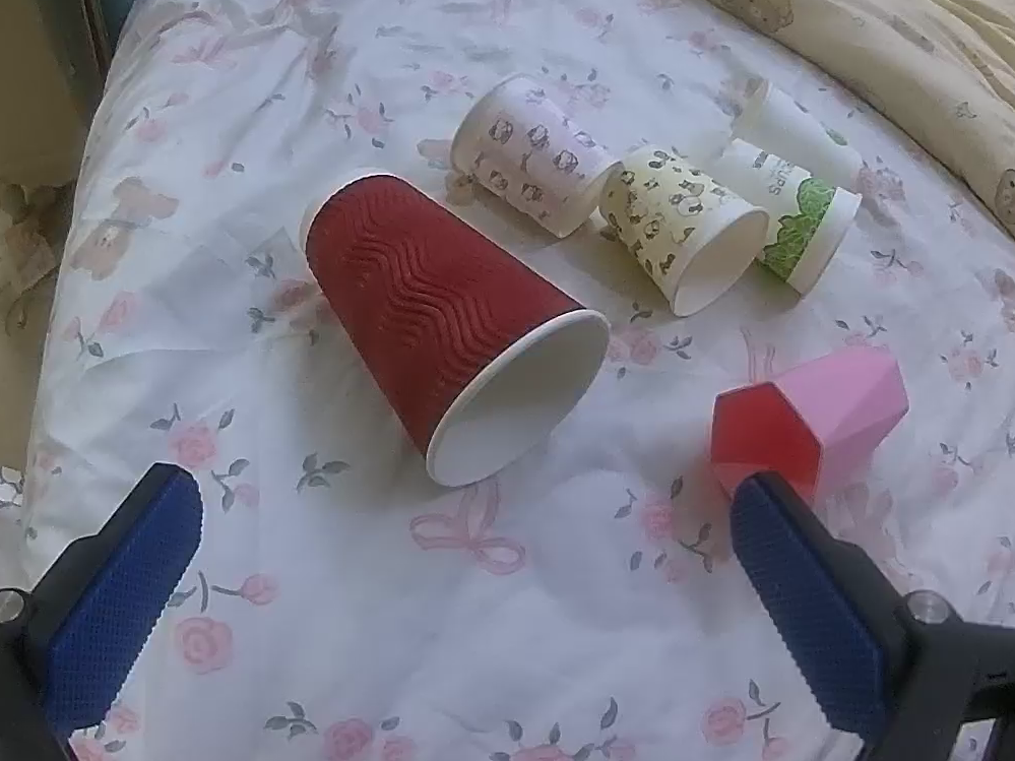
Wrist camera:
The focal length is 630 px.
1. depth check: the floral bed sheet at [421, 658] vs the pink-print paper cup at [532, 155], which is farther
the pink-print paper cup
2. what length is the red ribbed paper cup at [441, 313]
approximately 13.5 cm
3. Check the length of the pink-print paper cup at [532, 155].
approximately 7.8 cm
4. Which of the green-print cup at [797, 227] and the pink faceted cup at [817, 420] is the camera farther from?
the green-print cup
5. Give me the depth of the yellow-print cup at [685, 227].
approximately 27.9 cm
